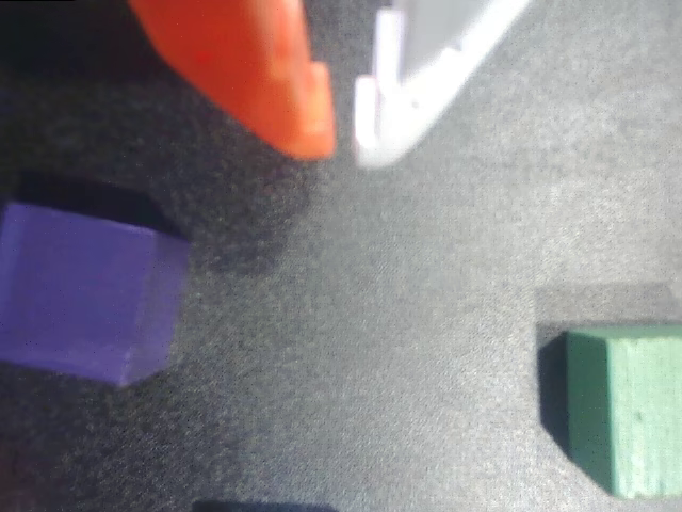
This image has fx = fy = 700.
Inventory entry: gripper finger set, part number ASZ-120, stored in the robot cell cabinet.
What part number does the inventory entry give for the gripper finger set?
The part number is ASZ-120.

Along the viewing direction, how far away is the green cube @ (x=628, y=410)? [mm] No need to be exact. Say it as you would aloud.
One hundred thirty-six millimetres

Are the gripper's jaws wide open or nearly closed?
Nearly closed, with a small gap

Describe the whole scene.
A gripper with one orange finger and one white finger reaches in from the top over a dark grey, textured surface. A purple block sits on the left and a green block sits at the lower right, partly cut off by the edge. Part of something dark is just visible at the bottom edge.

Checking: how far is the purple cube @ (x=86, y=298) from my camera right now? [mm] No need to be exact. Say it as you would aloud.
One hundred twenty-four millimetres

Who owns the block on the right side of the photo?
Can't tell from the photo

